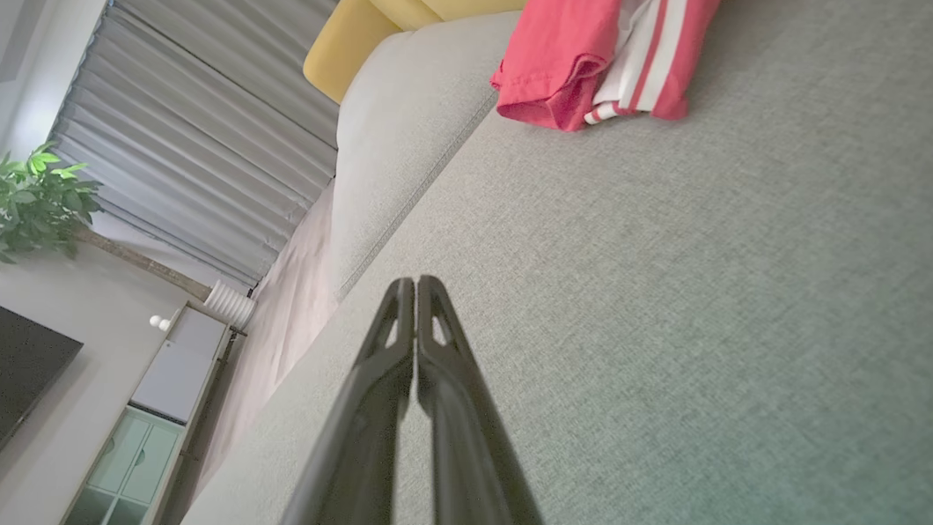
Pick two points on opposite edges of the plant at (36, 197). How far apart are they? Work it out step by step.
True size ≈ 70.1 cm
Edges: (32, 152), (42, 254)
Size in pixels = √((42 − 32)² + (254 − 152)²) = 102 px
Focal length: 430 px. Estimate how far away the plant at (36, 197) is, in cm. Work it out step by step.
Distance from the camera = focal length × true size / size in pixels = 430 × 70.1 / 102 = 295.5 cm
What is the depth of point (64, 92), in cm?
322.3
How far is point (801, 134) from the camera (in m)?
0.152
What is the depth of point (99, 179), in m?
3.609
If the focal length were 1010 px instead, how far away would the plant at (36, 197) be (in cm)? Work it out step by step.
Distance from the camera = focal length × true size / size in pixels = 1010 × 70.1 / 102 = 694.1 cm
